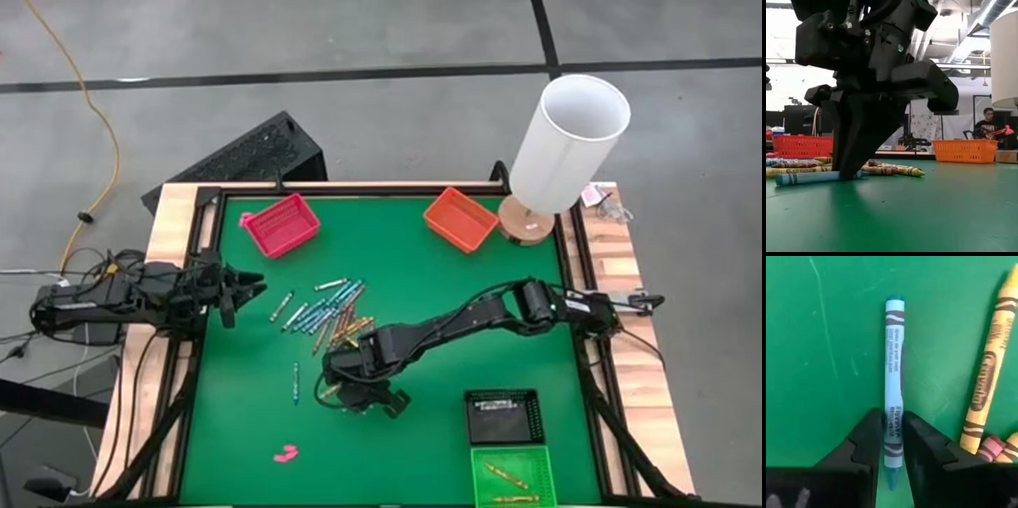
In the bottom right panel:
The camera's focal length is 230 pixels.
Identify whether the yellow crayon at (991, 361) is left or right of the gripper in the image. Right.
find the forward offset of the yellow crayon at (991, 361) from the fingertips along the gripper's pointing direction ~0.7 centimetres.
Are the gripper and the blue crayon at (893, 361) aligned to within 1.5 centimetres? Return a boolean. False
